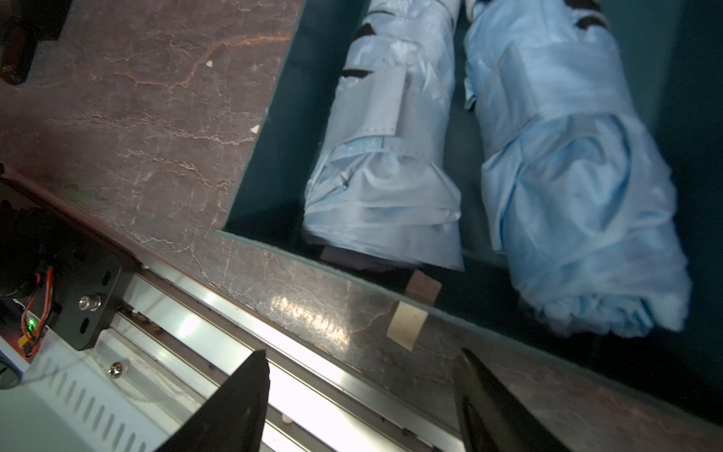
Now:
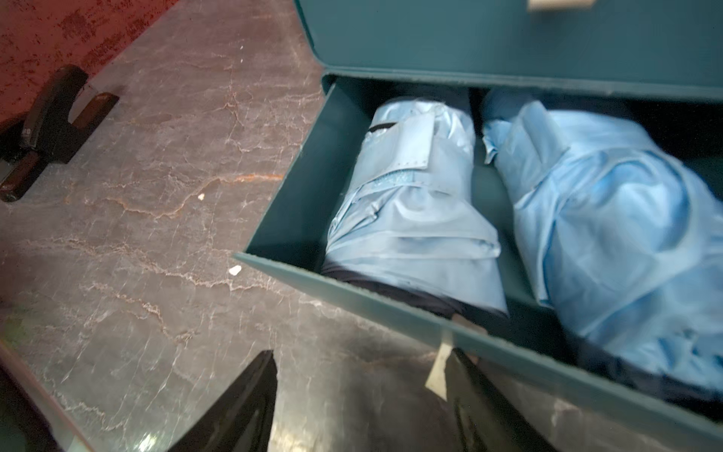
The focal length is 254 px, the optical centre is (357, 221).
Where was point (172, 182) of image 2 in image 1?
[176, 51]
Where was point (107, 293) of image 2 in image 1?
[145, 158]
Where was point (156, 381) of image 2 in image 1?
[208, 218]
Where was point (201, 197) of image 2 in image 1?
[210, 64]
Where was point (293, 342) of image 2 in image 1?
hidden
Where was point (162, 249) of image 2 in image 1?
[184, 116]
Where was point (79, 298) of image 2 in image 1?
[121, 164]
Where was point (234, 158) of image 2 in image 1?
[234, 19]
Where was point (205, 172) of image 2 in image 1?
[207, 38]
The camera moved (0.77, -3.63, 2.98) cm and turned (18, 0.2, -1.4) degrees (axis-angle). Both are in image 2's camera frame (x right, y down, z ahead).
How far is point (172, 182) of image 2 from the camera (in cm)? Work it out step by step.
Match in image 1: (176, 51)
Lens distortion: small, but non-square pixels can throw off triangulation
Estimated depth ≈ 23.2 cm
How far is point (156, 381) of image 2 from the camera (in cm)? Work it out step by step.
Match in image 1: (208, 218)
Lens distortion: small, but non-square pixels can throw off triangulation
Estimated depth ≈ 15.4 cm
